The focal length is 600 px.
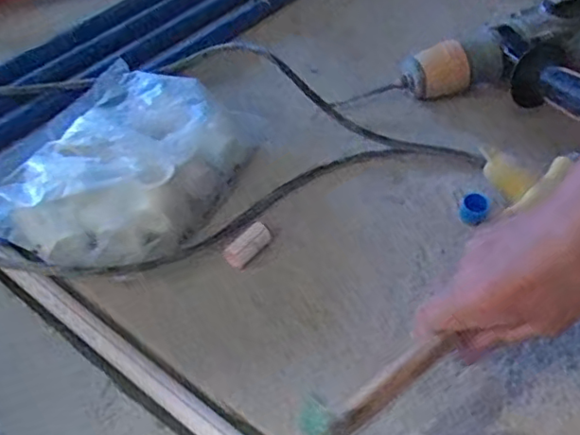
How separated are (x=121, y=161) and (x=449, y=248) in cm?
29.0

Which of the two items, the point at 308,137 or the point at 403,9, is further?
the point at 403,9

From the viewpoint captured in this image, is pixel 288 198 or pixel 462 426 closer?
pixel 462 426

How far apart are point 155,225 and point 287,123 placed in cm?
18.2

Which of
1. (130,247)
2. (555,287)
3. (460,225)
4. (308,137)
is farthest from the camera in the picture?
(308,137)

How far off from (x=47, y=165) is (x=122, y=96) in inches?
4.08

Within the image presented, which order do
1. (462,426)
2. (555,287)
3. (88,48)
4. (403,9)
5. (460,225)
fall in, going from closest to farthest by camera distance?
(555,287) → (462,426) → (460,225) → (88,48) → (403,9)

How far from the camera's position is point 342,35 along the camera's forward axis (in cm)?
74.1

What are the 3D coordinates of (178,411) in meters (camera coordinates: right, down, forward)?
(-0.081, 0.142, 0.440)

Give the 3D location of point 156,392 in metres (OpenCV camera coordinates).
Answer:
(-0.099, 0.130, 0.449)

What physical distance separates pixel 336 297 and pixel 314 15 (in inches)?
16.34

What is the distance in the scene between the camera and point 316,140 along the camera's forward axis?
23.69 inches

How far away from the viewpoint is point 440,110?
633 millimetres

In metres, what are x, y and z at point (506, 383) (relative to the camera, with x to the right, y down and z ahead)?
(0.164, 0.126, 0.443)

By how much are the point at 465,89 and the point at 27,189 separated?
1.440 feet

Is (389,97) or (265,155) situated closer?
(265,155)

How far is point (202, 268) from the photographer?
49.5 cm

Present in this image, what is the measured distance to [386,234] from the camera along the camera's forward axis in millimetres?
535

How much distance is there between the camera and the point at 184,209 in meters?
0.511

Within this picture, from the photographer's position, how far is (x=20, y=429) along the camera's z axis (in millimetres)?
421

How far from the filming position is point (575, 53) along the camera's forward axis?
0.608 meters

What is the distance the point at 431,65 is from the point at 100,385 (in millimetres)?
438

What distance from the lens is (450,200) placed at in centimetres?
55.4
